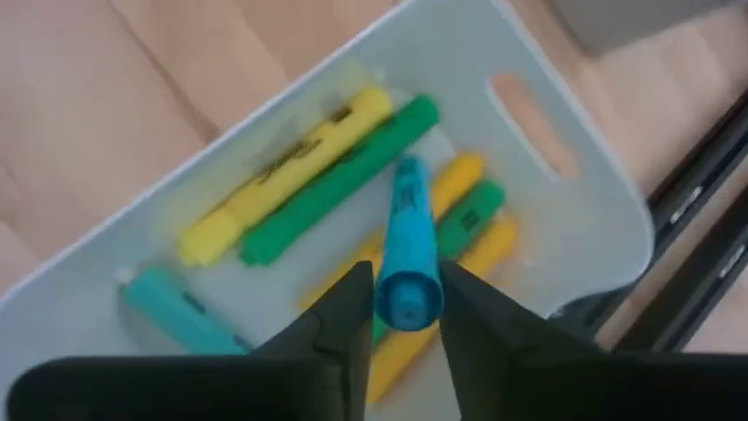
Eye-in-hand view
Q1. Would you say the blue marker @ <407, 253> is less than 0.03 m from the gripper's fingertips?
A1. yes

